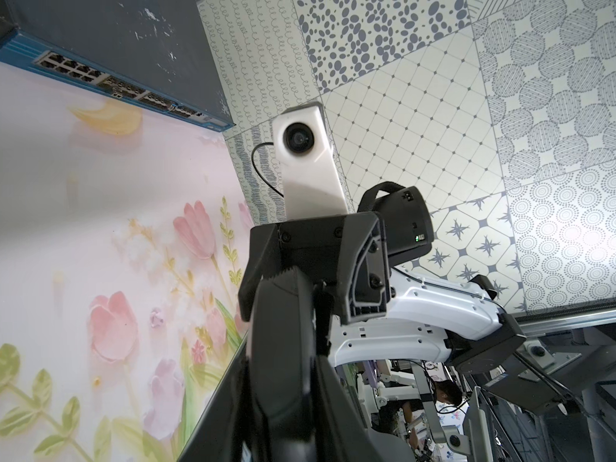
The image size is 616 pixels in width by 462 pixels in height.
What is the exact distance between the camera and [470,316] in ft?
1.257

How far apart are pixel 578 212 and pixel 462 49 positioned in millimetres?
442

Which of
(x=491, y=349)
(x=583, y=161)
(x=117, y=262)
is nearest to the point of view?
(x=117, y=262)

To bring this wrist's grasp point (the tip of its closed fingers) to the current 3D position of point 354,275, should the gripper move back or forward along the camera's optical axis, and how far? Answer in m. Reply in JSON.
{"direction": "forward", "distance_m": 0.040}

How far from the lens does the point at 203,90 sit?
19.95 inches

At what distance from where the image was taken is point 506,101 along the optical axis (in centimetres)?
62.8

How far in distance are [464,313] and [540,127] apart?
1.678 ft

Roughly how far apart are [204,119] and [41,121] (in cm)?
32.3

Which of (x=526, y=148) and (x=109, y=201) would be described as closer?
(x=109, y=201)

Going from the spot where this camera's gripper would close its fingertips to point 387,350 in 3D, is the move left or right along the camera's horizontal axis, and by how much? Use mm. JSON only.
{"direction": "right", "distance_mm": 135}

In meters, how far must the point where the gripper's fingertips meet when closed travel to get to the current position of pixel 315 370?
0.017

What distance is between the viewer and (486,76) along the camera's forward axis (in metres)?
0.621

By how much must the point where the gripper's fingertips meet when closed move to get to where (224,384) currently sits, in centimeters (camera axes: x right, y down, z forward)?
(-1.5, -0.4, -1.7)

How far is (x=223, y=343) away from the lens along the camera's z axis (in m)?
0.432

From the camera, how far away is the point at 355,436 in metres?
0.063

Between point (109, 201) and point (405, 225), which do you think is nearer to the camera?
point (405, 225)

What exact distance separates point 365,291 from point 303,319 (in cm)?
9.4

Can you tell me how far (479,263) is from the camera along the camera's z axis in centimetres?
72.9

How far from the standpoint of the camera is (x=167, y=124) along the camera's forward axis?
0.434 m

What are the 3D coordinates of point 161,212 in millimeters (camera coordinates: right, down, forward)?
(-221, -26, 365)

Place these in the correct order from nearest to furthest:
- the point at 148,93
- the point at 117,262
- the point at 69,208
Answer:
the point at 69,208
the point at 117,262
the point at 148,93

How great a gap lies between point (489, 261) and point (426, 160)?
0.297 m

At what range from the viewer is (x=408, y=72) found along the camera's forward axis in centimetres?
63.8

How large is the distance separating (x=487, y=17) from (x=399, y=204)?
60.6 cm

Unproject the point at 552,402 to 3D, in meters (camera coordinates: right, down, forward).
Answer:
(0.463, 0.307, 0.559)

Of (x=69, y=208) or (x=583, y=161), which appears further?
(x=583, y=161)

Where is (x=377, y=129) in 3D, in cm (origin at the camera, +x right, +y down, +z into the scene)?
(17.3, -24.2, 67.6)
